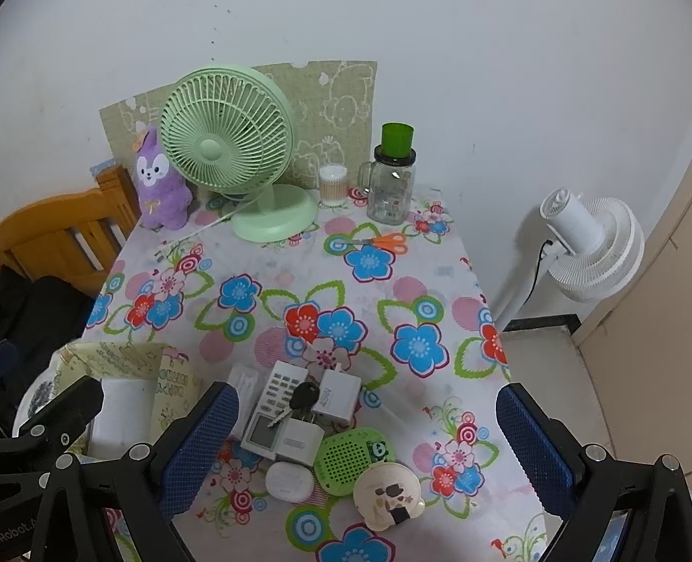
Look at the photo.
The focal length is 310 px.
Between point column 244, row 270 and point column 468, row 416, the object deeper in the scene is point column 244, row 270.
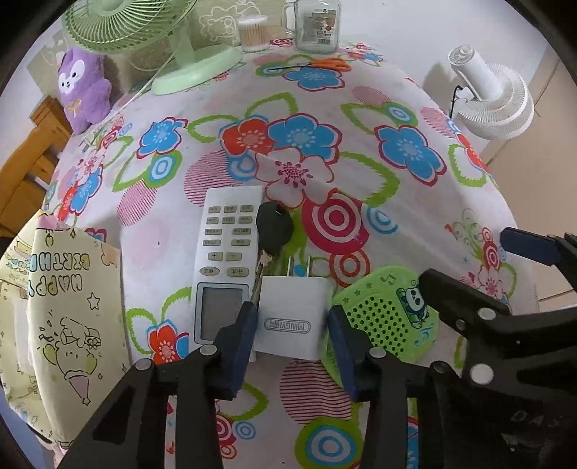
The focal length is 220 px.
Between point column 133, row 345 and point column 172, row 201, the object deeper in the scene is point column 172, row 201.
